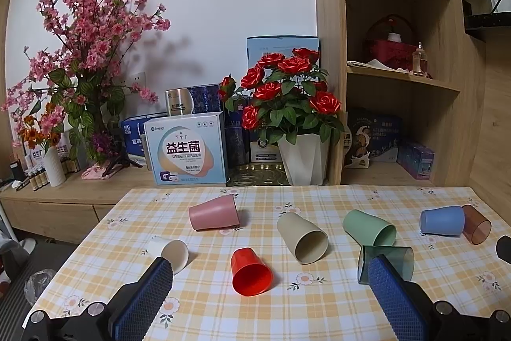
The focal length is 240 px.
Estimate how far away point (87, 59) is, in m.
0.628
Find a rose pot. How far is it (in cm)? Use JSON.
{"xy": [304, 159], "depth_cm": 70.8}
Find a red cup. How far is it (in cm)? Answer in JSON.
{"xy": [218, 212], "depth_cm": 51.8}
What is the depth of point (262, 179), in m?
0.846
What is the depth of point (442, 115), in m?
0.684
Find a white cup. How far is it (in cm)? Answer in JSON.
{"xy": [175, 250], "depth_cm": 42.1}
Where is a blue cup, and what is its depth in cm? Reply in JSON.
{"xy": [447, 220], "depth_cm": 45.0}
